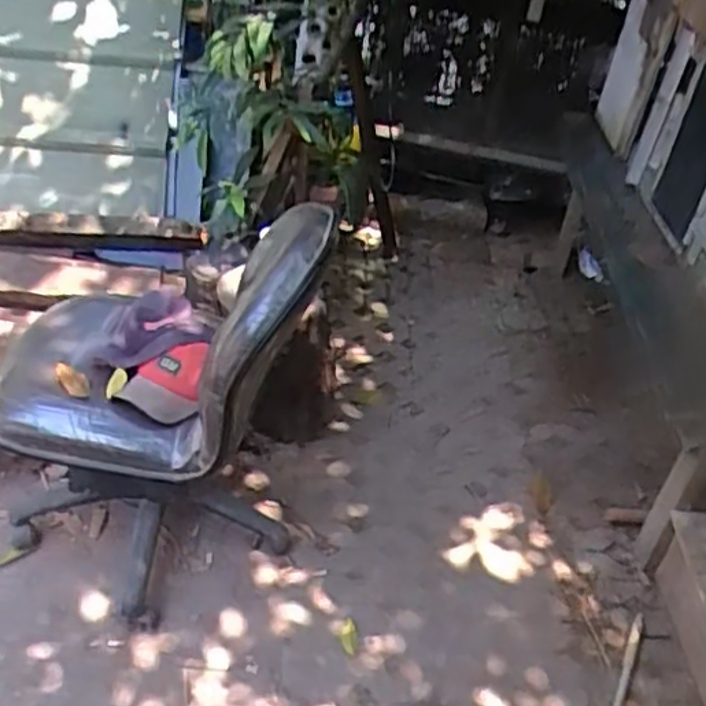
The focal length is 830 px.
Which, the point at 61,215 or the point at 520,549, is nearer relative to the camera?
the point at 520,549

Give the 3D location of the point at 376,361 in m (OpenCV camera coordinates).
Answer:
(0.067, 0.024, 2.388)

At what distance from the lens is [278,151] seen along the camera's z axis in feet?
7.12

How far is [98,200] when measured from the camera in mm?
2363

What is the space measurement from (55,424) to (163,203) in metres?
1.05

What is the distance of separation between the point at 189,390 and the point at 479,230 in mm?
1699

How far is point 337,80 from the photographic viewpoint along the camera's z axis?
2616 mm

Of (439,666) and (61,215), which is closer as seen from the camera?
(439,666)

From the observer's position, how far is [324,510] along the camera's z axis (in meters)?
1.90

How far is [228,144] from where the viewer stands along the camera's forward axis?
7.576 feet

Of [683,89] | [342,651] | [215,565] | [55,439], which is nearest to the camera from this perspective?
[55,439]

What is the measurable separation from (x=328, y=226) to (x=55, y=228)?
1108 mm

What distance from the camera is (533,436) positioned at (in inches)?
84.65

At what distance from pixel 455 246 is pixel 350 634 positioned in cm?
157.7

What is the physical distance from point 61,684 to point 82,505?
38.6 cm

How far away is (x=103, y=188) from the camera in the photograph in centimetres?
234.6

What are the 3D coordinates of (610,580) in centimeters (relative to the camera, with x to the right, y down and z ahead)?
(55.9, 49.4, 178.8)

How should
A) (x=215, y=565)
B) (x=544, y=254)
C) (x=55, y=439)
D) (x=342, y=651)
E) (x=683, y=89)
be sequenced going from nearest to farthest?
1. (x=55, y=439)
2. (x=342, y=651)
3. (x=215, y=565)
4. (x=683, y=89)
5. (x=544, y=254)

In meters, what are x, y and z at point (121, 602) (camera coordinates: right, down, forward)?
(-0.454, 0.489, 1.604)

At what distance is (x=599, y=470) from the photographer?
2.03m

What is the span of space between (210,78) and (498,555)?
135.3 cm

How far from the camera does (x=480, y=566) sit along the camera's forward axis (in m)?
1.82

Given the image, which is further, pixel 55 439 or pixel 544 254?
pixel 544 254
